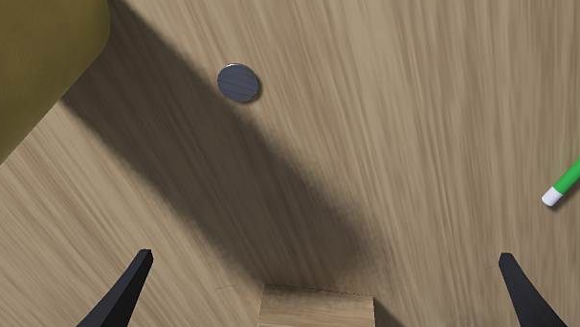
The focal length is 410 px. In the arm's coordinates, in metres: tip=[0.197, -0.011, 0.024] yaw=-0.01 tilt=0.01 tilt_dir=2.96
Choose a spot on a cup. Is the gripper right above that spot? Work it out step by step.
Cup: at (2, 46)
Where the gripper would land: (333, 84)
Gap right in the picture ≈ -0.096 m
Gap up in the picture ≈ 0.045 m
Picture right, in the arm's axes = (cos(yaw), sin(yaw)) = (cos(-0.01), sin(-0.01)) = (1.000, -0.010)
Picture up, in the arm's axes = (-sin(yaw), cos(yaw)) = (0.010, 1.000)
Move = gap right × picture right + gap up × picture up = -0.096 × (1.000, -0.010) + 0.045 × (0.010, 1.000) = (-0.096, 0.046) m
Target = tip + move = (0.197, -0.011) + (-0.096, 0.046) = (0.101, 0.035) m
Length of the move = √((-0.096)² + 0.046²) = 0.106 m
Lined up (within 0.02 m)? 0.106 ≥ 0.02, so no
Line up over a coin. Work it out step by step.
Coin: at (237, 81)
Where the gripper would land: (333, 84)
Gap right in the picture ≈ -0.049 m
Gap up in the picture ≈ 0.002 m
Picture right, in the arm's axes = (cos(yaw), sin(yaw)) = (cos(-0.01), sin(-0.01)) = (1.000, -0.010)
Picture up, in the arm's axes = (-sin(yaw), cos(yaw)) = (0.010, 1.000)
Move = gap right × picture right + gap up × picture up = -0.049 × (1.000, -0.010) + 0.002 × (0.010, 1.000) = (-0.049, 0.002) m
Target = tip + move = (0.197, -0.011) + (-0.049, 0.002) = (0.148, -0.009) m
Length of the move = √((-0.049)² + 0.002²) = 0.049 m
Lined up to begin with (within 0.02 m)? 0.049 ≥ 0.02, so no
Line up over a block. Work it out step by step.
Block: at (314, 325)
Where the gripper would land: (333, 84)
Gap right in the picture ≈ -0.009 m
Gap up in the picture ≈ -0.157 m
Picture right, in the arm's axes = (cos(yaw), sin(yaw)) = (cos(-0.01), sin(-0.01)) = (1.000, -0.010)
Picture up, in the arm's axes = (-sin(yaw), cos(yaw)) = (0.010, 1.000)
Move = gap right × picture right + gap up × picture up = -0.009 × (1.000, -0.010) + (-0.157) × (0.010, 1.000) = (-0.011, -0.157) m
Target = tip + move = (0.197, -0.011) + (-0.011, -0.157) = (0.186, -0.168) m
Length of the move = √((-0.011)² + (-0.157)²) = 0.157 m
Lined up to begin with (within 0.02 m)? 0.157 ≥ 0.02, so no
